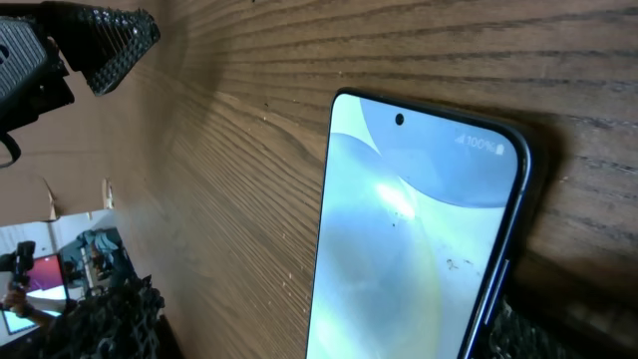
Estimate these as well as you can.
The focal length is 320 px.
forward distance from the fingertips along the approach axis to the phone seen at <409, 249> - 0.3 inches.
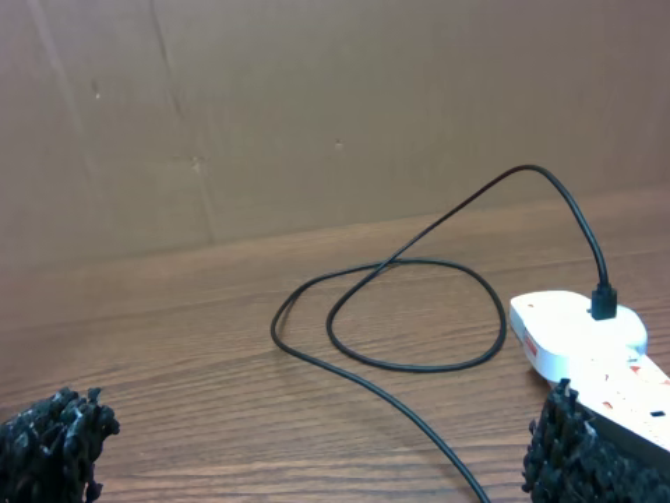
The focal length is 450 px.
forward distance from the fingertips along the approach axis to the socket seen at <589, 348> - 6.3 inches.
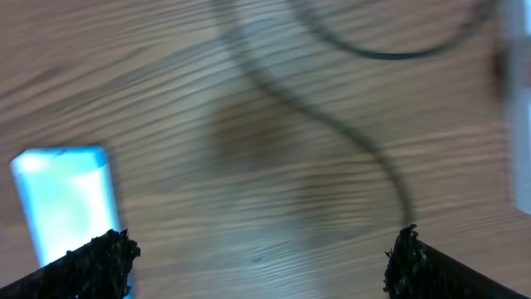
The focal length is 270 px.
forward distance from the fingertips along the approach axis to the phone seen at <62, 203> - 4.7 inches.
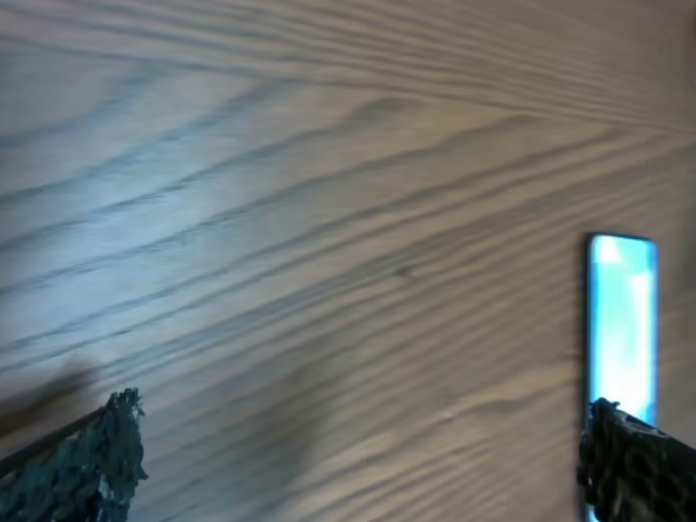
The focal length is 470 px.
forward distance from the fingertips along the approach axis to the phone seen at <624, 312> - 6.1 inches.
